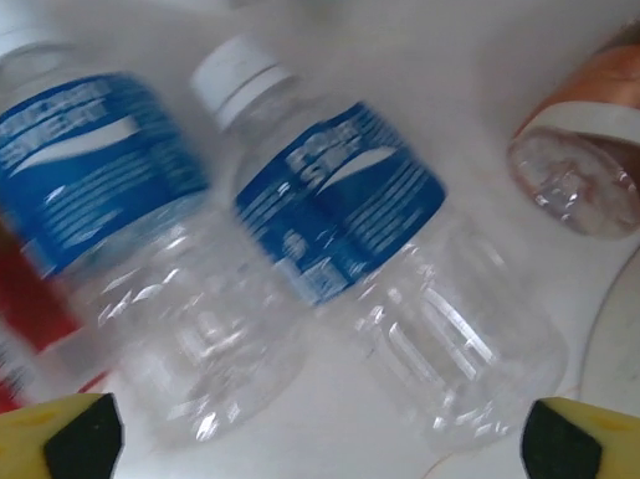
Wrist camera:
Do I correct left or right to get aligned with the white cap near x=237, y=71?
left
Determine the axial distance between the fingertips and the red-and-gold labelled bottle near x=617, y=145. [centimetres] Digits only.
8.5
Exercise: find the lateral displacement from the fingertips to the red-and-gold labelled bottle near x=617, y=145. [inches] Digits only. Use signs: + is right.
+3.7
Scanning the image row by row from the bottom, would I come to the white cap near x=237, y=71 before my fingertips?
no
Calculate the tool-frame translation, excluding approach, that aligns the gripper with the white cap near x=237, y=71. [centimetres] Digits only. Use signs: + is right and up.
[-2.7, +5.2]
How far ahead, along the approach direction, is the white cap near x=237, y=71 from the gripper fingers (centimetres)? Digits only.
9.7
